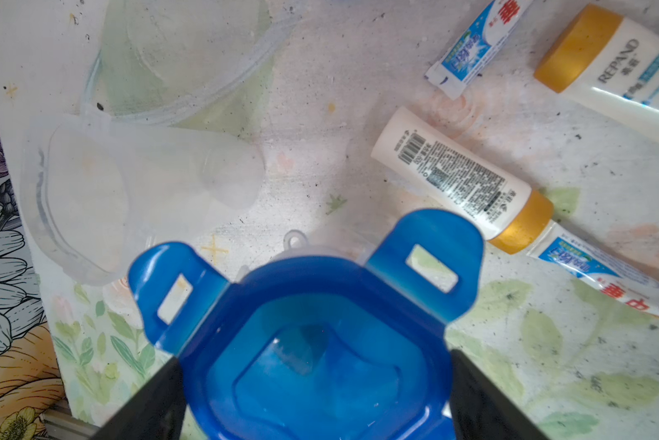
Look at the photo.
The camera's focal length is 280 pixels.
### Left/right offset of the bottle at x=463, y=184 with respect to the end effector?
Around 97 mm to the right.

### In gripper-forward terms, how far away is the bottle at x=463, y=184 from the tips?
Something like 110 mm.

